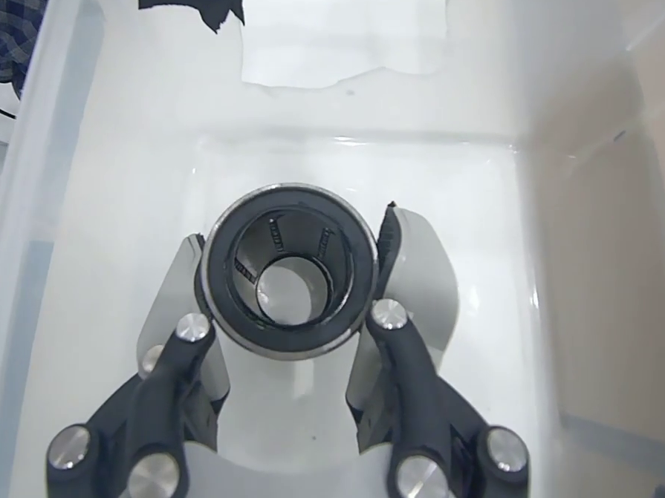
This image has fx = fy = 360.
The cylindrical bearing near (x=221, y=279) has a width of 5 centimetres.
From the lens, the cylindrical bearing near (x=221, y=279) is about 10 centimetres away.
